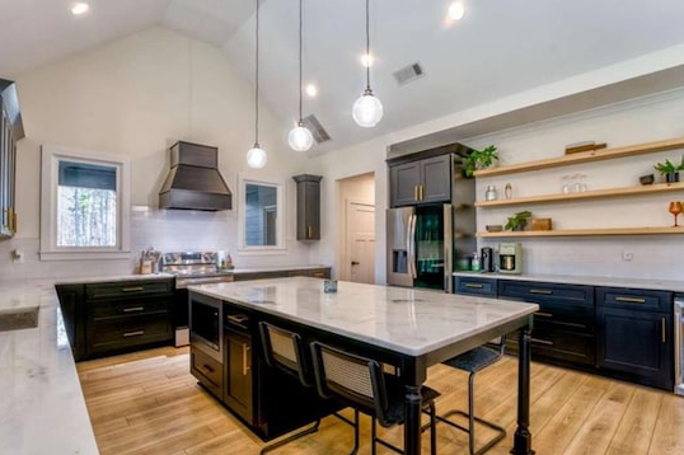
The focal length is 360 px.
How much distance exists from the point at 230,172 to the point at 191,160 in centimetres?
82

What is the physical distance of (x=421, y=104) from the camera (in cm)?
469

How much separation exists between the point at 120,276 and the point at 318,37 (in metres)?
3.78

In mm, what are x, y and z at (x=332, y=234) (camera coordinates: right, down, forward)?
(-169, 132, 6357)

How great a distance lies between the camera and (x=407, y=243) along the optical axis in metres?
4.85

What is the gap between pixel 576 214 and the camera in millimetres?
4148

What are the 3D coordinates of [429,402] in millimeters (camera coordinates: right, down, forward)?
(419, 844, 1730)

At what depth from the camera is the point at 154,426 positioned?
2.51 metres

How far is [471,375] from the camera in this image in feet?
6.94

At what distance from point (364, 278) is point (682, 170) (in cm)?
466

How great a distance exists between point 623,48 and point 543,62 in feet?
2.03

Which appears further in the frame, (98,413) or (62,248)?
(62,248)

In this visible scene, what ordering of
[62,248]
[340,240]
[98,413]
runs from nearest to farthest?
1. [98,413]
2. [62,248]
3. [340,240]

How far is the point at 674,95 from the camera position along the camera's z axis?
11.7ft

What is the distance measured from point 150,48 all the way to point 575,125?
214 inches

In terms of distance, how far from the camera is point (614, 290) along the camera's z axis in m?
3.35

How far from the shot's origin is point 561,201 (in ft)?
13.9

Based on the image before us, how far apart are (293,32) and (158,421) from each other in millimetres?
4512

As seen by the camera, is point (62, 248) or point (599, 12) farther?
point (62, 248)

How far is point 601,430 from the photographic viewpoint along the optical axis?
2463mm

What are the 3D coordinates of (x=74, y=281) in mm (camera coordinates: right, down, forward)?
(-2882, 587, 3882)

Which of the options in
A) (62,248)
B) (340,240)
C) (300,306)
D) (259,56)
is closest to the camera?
(300,306)

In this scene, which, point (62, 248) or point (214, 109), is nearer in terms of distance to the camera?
point (62, 248)
